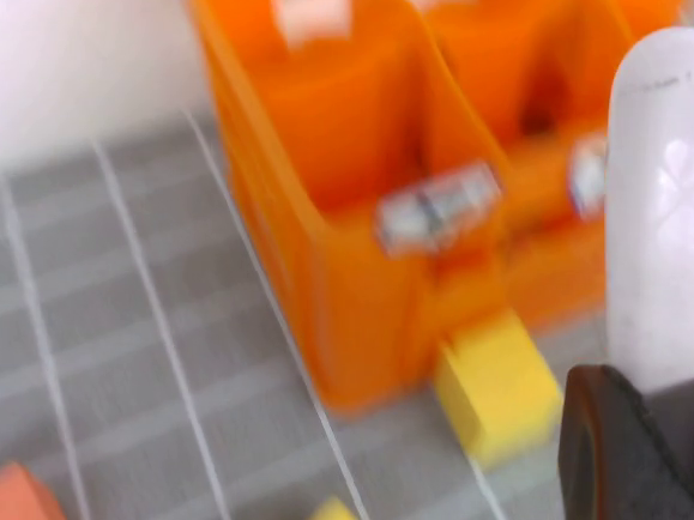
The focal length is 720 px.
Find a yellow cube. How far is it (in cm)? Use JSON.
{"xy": [499, 393], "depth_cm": 27.9}
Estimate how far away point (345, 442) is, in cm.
30.2
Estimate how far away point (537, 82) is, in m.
0.320
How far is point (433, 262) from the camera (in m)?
0.233
